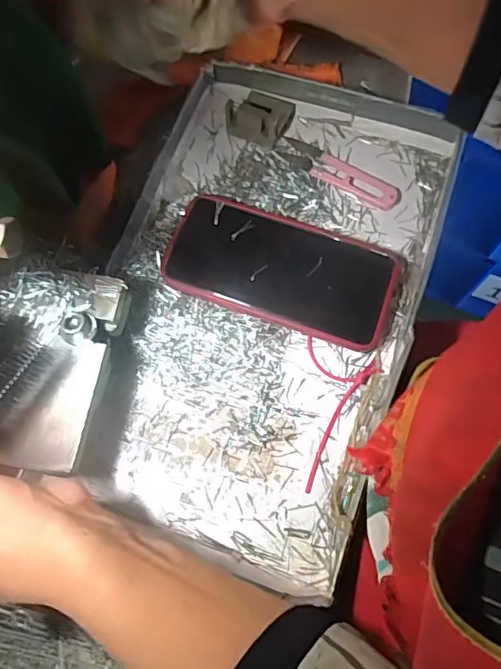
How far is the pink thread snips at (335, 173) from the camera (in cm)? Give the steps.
Edges: (284, 137), (401, 197)
Real size ≈ 10.2 cm
Size in the image = sqrt((401 - 284)^2 + (197 - 137)^2) = 131 px
Focal length ≈ 530 px
Depth = focal length * real size / size in the image = 530 * 10.2 / 131 = 41.3 cm
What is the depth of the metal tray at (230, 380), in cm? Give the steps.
Edges: (329, 84), (183, 541)
Real size ≈ 34.2 cm
Size in the image = sqrt((329 - 183)^2 + (541 - 84)^2) = 480 px
Depth = focal length * real size / size in the image = 530 * 34.2 / 480 = 37.8 cm
